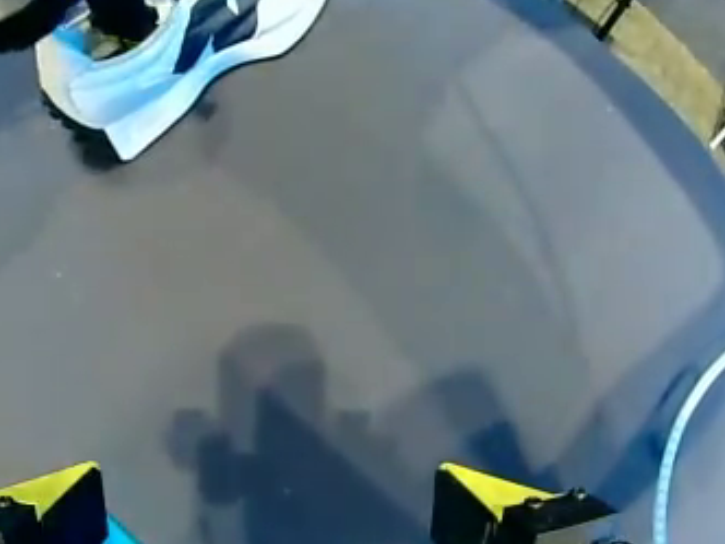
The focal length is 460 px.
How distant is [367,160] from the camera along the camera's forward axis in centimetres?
34.1

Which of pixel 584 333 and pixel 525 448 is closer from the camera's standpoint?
pixel 525 448

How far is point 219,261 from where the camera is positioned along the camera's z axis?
305 mm

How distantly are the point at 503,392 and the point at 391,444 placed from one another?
0.087 meters

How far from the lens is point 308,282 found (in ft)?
1.017

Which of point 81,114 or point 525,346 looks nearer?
point 81,114

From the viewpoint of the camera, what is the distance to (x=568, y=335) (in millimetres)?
327

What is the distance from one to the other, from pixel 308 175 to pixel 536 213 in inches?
7.09

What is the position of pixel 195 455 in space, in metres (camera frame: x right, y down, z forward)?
(-0.105, 0.120, 0.269)

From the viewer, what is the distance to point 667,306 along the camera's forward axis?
0.349 metres

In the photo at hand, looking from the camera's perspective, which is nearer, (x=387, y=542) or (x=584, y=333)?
(x=387, y=542)

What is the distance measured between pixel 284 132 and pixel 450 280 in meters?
0.165

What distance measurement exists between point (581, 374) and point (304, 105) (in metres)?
0.298

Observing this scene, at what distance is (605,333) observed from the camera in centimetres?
33.3

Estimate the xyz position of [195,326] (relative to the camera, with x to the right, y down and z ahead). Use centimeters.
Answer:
(-11.0, 3.6, 29.1)

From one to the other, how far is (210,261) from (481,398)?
21.0 cm

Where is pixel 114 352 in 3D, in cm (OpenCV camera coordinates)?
(-16.7, 5.5, 27.8)

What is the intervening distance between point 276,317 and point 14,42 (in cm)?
23.0

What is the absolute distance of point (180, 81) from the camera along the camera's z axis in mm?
304

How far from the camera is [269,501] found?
268 mm

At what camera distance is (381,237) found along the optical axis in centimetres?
32.6
